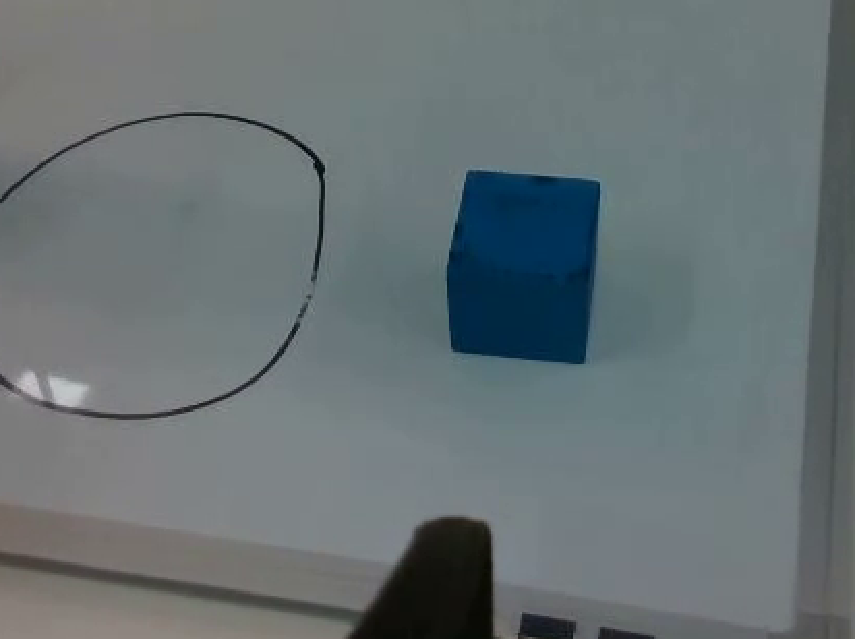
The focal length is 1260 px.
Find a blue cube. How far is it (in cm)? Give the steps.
Pixel: (524, 263)
Edge pixels: (513, 356), (530, 175)
Apparent size = √((530 − 513)² + (356 − 175)²) = 182 px
Actual size ≈ 6.8 cm
Depth = focal length × actual size ÷ apparent size = 1260 × 6.8 ÷ 182 = 47.1 cm
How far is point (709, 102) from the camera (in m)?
0.56
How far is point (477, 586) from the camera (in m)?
0.10
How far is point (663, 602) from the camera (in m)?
0.41
